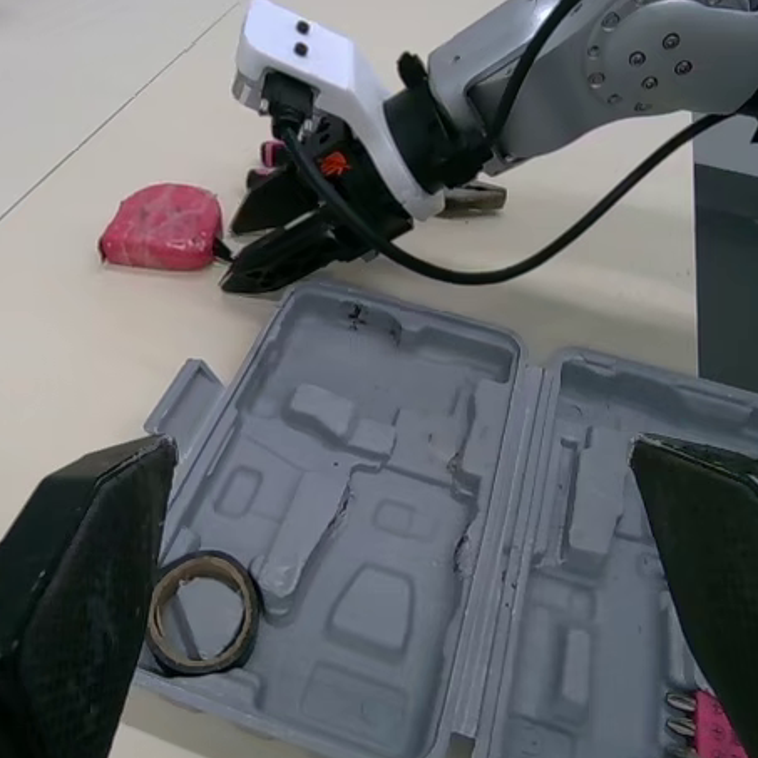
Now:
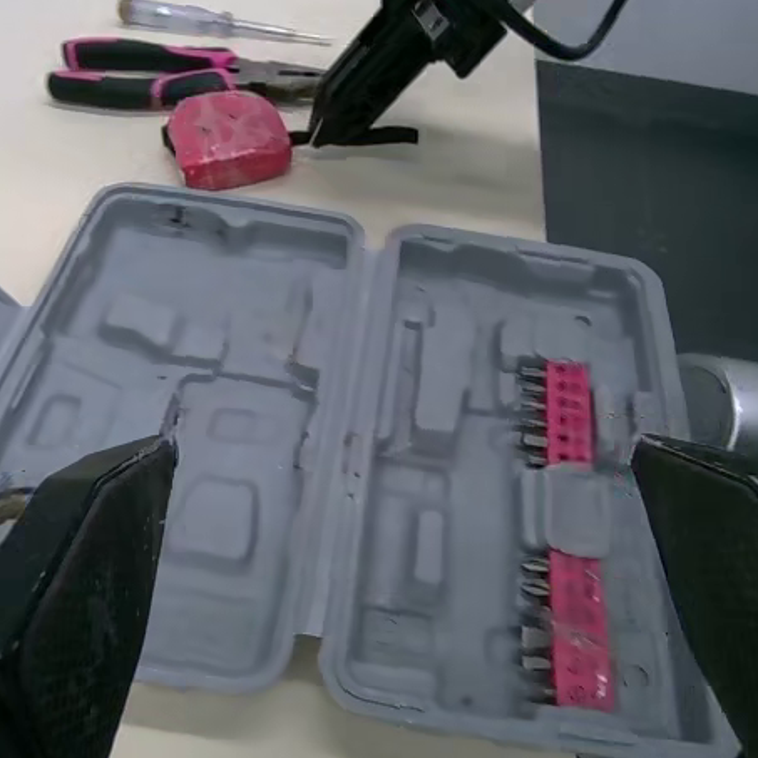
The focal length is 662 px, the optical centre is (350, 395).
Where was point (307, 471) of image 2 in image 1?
[466, 574]
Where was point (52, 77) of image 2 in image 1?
[251, 174]
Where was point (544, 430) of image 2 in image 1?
hidden
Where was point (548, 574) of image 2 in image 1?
[694, 714]
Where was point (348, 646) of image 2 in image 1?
[500, 753]
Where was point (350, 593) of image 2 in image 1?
[503, 700]
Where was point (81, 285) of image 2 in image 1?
[268, 368]
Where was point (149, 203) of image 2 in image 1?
[333, 299]
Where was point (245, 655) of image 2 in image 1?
[396, 741]
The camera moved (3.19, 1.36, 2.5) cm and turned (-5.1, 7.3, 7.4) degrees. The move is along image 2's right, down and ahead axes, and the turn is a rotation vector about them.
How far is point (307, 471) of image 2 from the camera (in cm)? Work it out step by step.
Match in image 1: (466, 574)
Lens distortion: small
Corrected for the turn = (466, 574) rotated by (5.1, -7.3, -7.4) degrees = (397, 499)
Shift in x = 397 - 307 = 90 px
Pixels from centre = 397 - 350 = 47 px
Depth = (focal length * move right - pixels from centre * move ahead) / shift = (662 * 3.19 - 47 * 2.5) / 90 = (2111.78 - 117.5) / 90 = 1994.28 / 90 = 22.2 cm
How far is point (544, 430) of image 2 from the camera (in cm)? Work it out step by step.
Match in image 1: hidden, so can't triangulate
Depth by eye: about 24.3 cm
